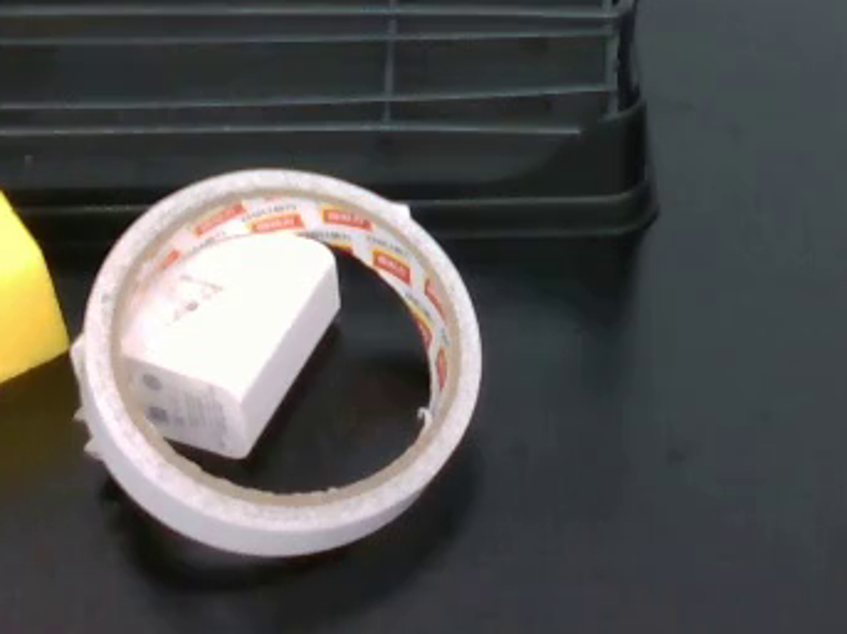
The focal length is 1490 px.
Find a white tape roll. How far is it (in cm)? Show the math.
Pixel: (225, 516)
Edges: (99, 274), (452, 451)
Apparent size = √((452 − 99)² + (451 − 274)²) = 395 px
Actual size ≈ 9.6 cm
Depth = focal length × actual size / apparent size = 1490 × 9.6 / 395 = 36.2 cm
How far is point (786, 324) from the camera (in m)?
0.426
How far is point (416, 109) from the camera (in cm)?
47.2
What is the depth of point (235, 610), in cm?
35.1
